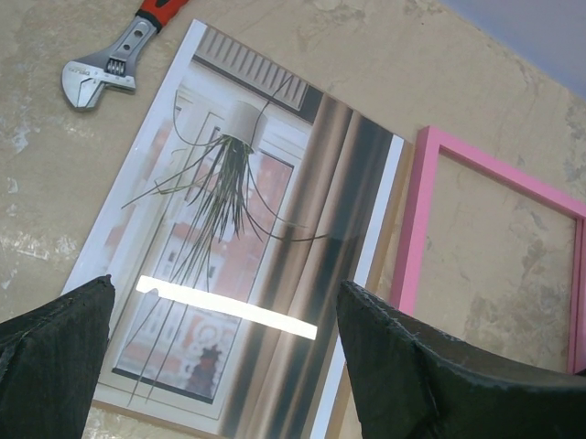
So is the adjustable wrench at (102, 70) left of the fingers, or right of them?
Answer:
Left, no doubt.
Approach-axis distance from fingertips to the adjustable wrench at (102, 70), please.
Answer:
Approximately 28.2 centimeters.
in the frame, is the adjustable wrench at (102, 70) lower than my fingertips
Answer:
No.
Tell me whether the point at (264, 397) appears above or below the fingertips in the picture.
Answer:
In the picture, the point at (264, 397) is below the fingertips.
